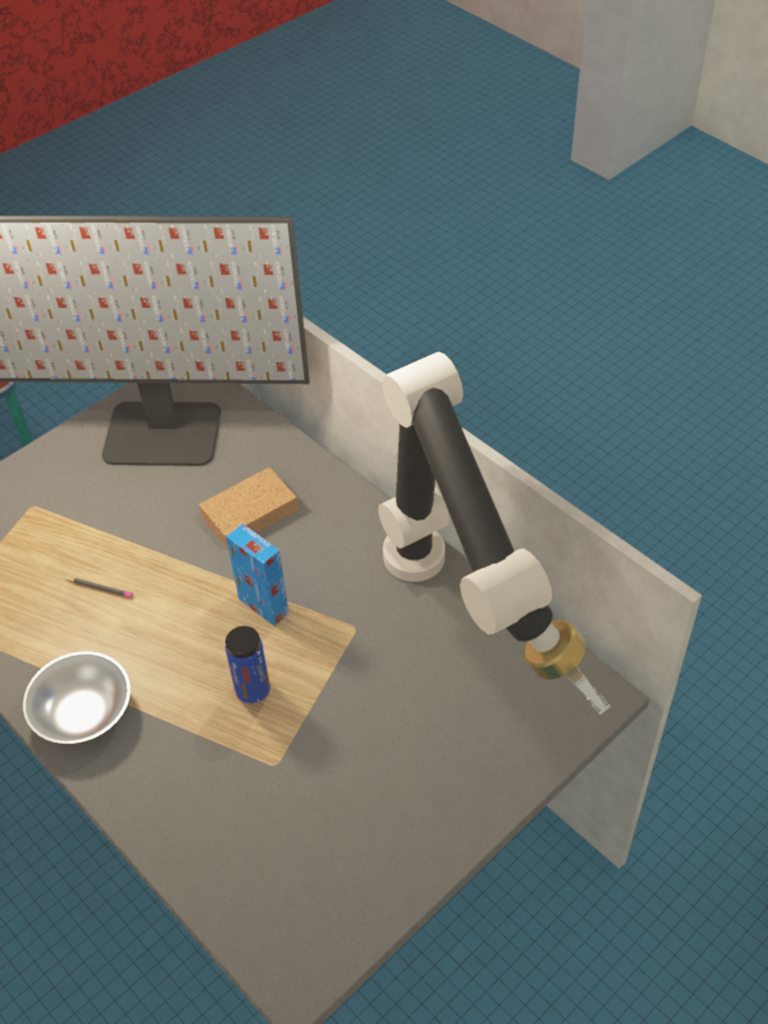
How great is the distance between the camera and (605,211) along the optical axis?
4056 millimetres

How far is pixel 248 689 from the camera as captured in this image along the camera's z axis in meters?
2.003

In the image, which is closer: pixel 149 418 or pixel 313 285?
pixel 149 418

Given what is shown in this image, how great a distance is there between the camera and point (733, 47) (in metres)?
4.053

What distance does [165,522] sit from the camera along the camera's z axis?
90.67 inches

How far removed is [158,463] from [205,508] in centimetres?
18.4

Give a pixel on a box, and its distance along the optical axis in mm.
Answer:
(249, 505), 2273 mm

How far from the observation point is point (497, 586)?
1.616m

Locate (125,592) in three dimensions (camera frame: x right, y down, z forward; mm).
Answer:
(-461, 144, 2186)

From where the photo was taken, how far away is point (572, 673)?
1.698m

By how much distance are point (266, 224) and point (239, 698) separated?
0.791 m

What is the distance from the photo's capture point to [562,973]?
2453 millimetres

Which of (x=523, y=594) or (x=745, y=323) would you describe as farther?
(x=745, y=323)

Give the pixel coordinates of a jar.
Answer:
(247, 664)

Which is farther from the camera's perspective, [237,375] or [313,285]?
[313,285]

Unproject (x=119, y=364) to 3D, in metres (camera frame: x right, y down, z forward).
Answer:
(-0.497, -0.277, 2.303)

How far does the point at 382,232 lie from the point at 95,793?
8.278 feet

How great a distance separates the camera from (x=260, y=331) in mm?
2225

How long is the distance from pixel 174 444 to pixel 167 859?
2.840ft
